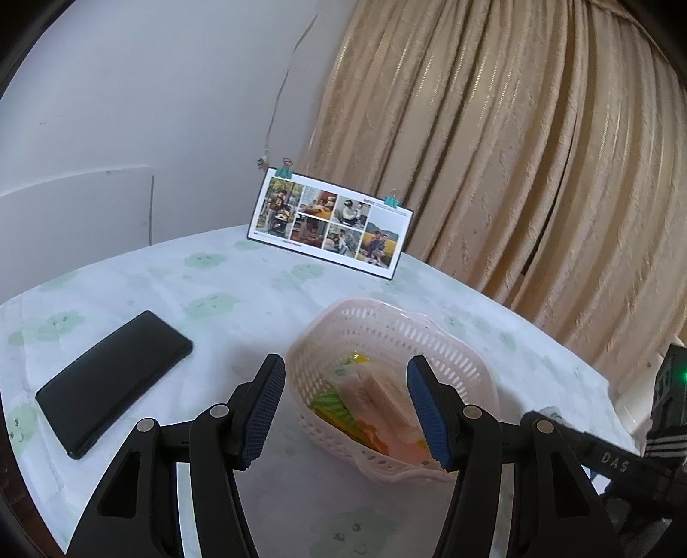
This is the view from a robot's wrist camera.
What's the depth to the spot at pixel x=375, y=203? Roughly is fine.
Looks like 473 millimeters.
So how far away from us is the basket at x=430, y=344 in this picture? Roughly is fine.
Around 256 millimeters.
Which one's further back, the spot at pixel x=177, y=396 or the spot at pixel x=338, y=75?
The spot at pixel x=338, y=75.
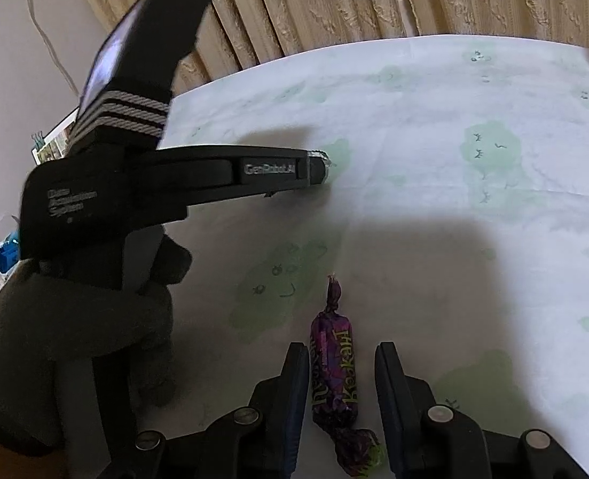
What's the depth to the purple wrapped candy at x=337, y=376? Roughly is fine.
Looks like 113 millimeters.
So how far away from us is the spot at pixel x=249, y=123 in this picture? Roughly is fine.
Around 370 millimeters.
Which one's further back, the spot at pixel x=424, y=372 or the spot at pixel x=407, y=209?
The spot at pixel x=407, y=209.
